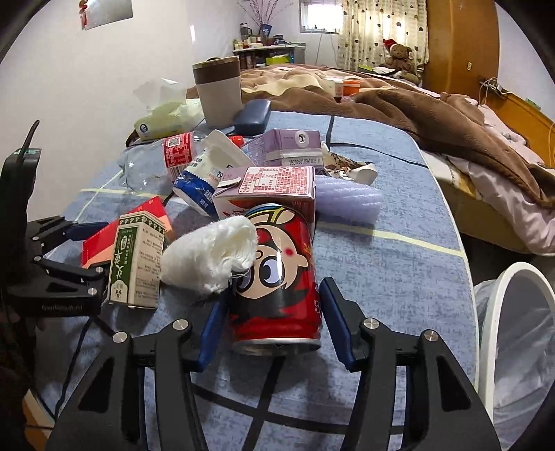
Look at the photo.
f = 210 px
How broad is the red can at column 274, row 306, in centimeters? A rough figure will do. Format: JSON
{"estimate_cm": 4}

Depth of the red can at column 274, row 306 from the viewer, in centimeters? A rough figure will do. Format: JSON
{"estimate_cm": 9}

